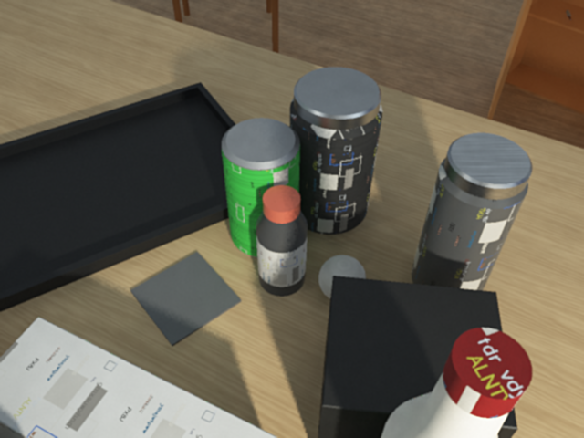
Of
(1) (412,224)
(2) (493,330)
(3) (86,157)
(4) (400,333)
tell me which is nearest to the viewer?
(2) (493,330)

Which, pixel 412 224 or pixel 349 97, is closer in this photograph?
pixel 349 97

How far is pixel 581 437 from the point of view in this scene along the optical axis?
42.8cm

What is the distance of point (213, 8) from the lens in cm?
263.8

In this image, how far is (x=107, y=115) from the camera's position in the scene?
0.66 metres

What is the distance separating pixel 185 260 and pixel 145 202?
3.62 inches

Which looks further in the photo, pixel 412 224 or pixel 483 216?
pixel 412 224

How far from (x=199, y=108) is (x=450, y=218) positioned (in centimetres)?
38.1

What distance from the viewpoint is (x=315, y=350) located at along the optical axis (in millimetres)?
475

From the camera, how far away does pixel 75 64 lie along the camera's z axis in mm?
763

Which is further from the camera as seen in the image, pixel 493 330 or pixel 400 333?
pixel 400 333

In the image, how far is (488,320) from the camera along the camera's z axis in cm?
38.8

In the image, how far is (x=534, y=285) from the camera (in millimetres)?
523

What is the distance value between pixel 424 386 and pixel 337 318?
73 mm

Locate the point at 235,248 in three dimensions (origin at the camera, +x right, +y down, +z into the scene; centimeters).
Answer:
(-5.5, 2.9, 54.9)

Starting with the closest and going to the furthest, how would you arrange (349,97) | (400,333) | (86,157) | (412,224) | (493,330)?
(493,330) → (400,333) → (349,97) → (412,224) → (86,157)

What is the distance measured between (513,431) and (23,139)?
1.862ft

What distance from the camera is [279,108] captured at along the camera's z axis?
2.304 ft

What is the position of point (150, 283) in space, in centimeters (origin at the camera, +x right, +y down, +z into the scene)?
(-13.0, 5.9, 51.7)

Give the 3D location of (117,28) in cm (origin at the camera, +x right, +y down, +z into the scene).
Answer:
(-25.7, -28.0, 82.8)

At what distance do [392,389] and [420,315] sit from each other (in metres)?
0.06

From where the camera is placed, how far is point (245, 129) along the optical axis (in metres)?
0.48
